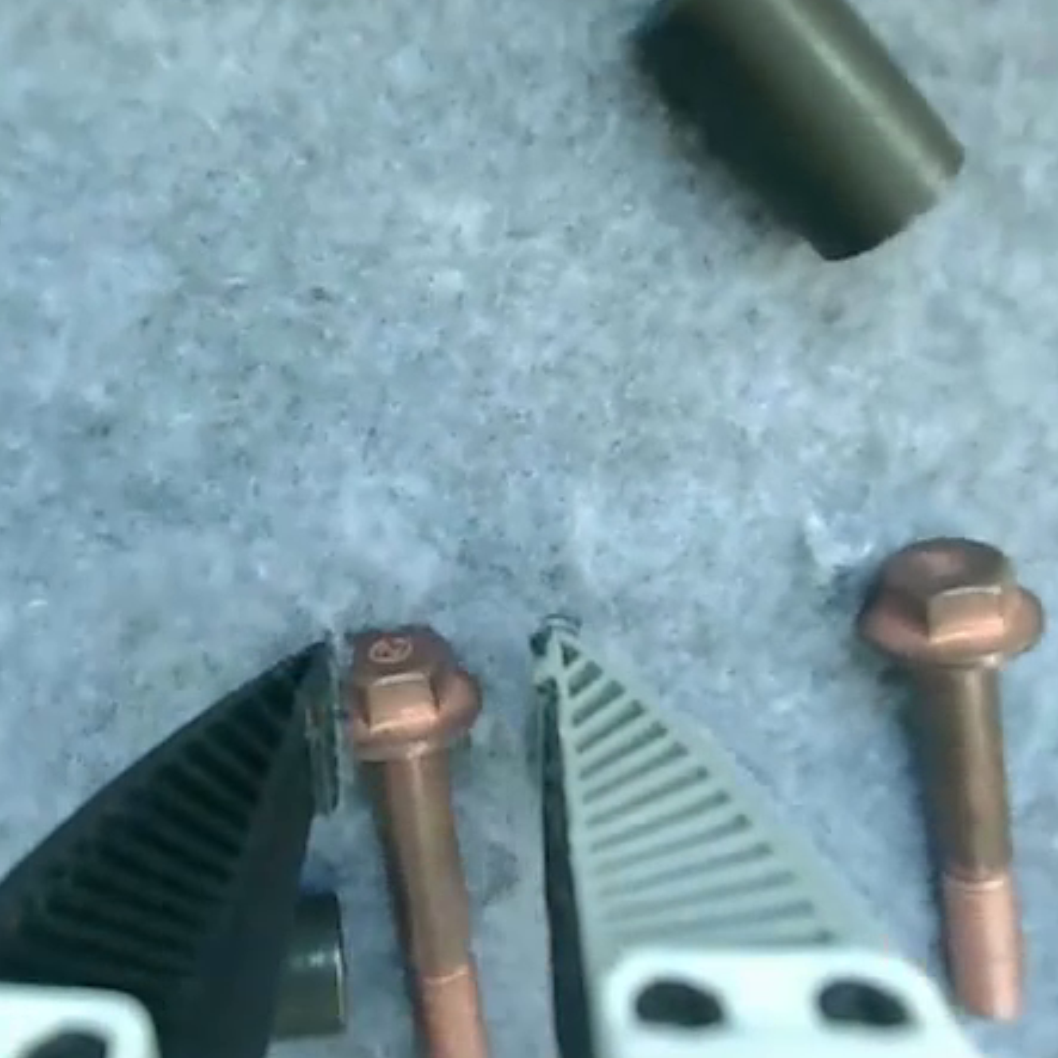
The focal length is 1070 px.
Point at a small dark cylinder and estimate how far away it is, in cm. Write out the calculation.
Pixel: (316, 985)
Edge pixels: (310, 892), (310, 1037)
Size in the image = 1037 - 892 = 145 px
Real size ~ 1.8 cm
Depth = focal length * real size / size in the image = 1070 * 1.8 / 145 = 13.3 cm
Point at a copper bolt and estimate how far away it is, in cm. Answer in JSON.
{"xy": [409, 691], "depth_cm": 12.9}
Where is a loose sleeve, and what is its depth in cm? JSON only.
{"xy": [806, 94], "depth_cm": 11.2}
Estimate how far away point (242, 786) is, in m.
0.107
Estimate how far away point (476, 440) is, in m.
0.133
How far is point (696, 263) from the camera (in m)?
0.130
